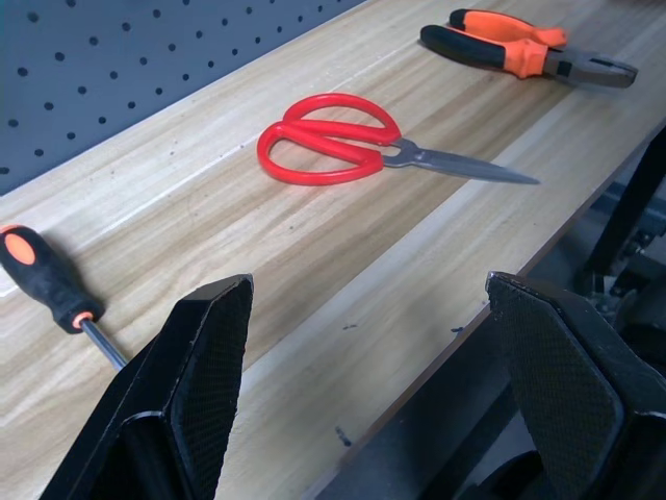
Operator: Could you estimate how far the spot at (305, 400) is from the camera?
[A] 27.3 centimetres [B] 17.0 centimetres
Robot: [B]
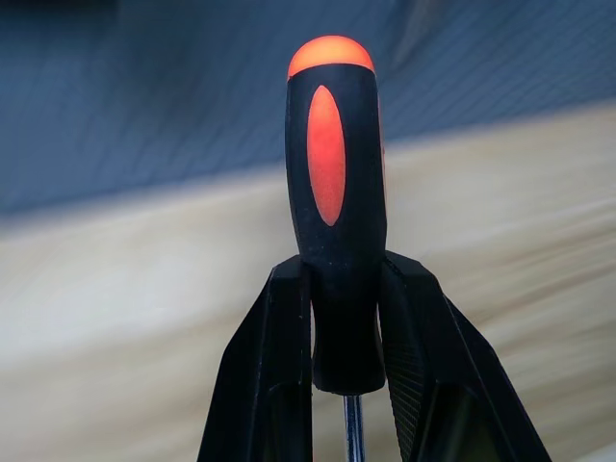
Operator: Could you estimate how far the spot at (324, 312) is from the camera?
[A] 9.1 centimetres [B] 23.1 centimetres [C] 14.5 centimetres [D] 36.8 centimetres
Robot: [A]
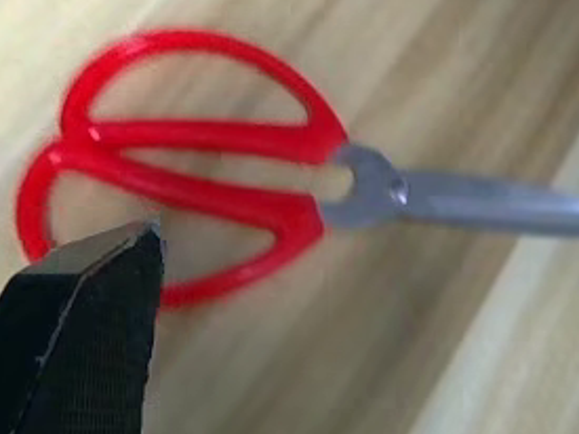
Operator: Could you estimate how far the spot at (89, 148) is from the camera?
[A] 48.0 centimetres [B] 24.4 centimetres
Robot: [B]
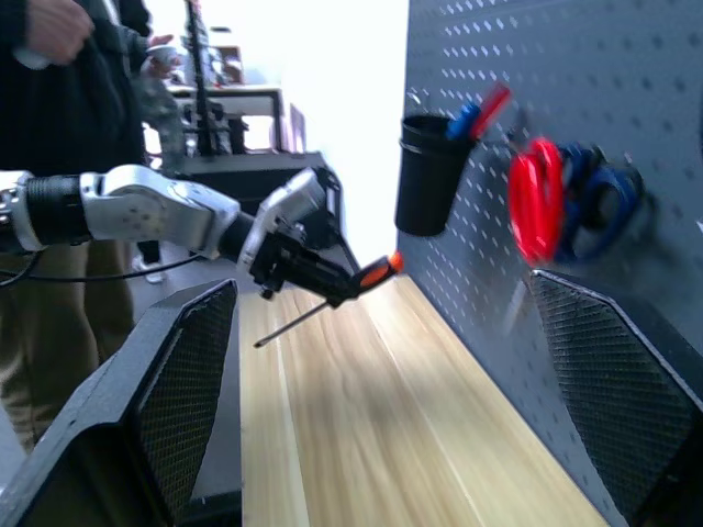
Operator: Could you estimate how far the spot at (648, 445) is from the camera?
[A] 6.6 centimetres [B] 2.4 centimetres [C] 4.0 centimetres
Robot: [A]
